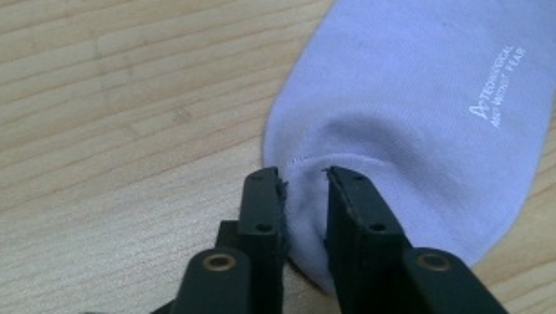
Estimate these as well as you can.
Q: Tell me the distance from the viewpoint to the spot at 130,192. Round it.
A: 0.11 m
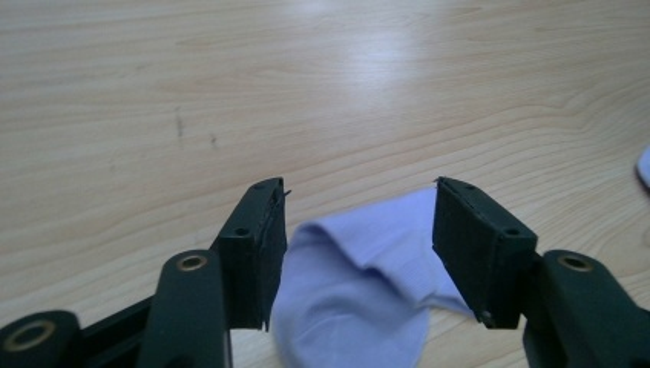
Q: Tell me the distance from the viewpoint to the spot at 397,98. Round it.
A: 0.27 m
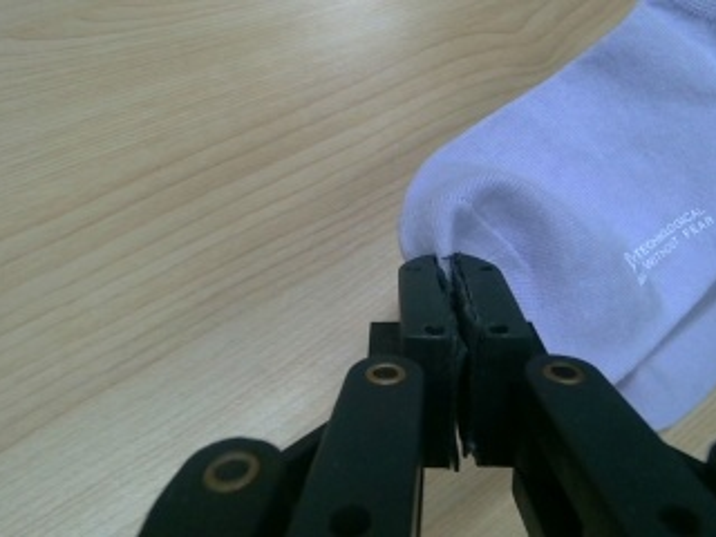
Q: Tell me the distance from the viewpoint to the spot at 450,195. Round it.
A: 0.11 m
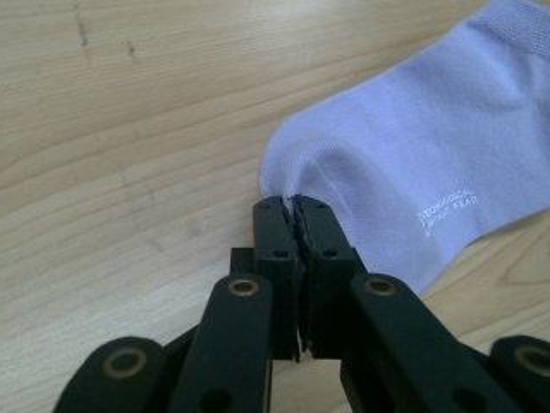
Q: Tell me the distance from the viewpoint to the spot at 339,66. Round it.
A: 0.20 m
